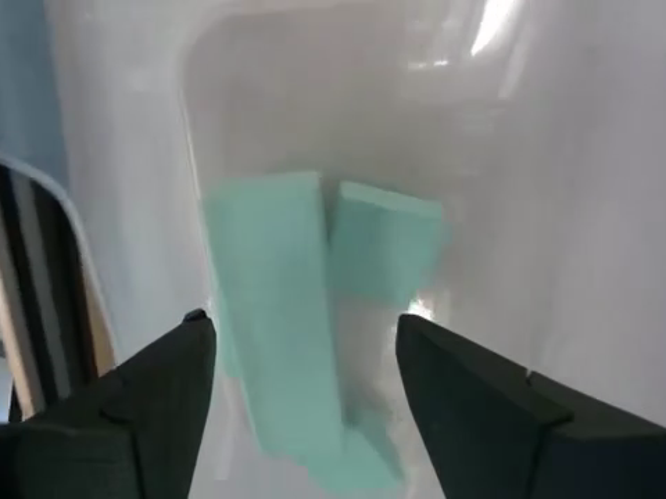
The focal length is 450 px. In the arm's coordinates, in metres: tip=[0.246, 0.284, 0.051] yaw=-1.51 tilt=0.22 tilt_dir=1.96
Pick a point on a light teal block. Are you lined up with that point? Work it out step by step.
Light teal block: pixel (389, 233)
Where the gripper would land: (320, 281)
Gap right in the picture ≈ 0.019 m
Gap up in the picture ≈ 0.013 m
Picture right, in the arm's axes = (cos(yaw), sin(yaw)) = (cos(-1.51), sin(-1.51)) = (0.061, -0.998)
Picture up, in the arm's axes = (-sin(yaw), cos(yaw)) = (0.998, 0.061)
Move = gap right × picture right + gap up × picture up = 0.019 × (0.061, -0.998) + 0.013 × (0.998, 0.061) = (0.014, -0.018) m
New position = tip + move = (0.246, 0.284) + (0.014, -0.018) = (0.260, 0.266) m
Distance to move = √(0.014² + (-0.018)²) = 0.023 m
Lined up (within 0.02 m)? 0.023 ≥ 0.02, so no
